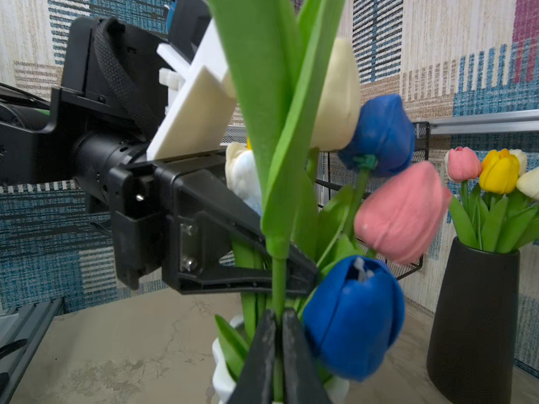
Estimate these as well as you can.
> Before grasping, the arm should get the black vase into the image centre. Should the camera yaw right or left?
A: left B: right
B
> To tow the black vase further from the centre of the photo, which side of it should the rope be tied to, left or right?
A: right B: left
A
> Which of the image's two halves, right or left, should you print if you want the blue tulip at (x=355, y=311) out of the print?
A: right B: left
B
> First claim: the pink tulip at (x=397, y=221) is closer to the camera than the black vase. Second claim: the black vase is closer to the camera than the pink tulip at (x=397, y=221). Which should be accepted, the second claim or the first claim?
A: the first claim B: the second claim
A
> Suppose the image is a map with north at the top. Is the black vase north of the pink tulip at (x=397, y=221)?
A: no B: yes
A
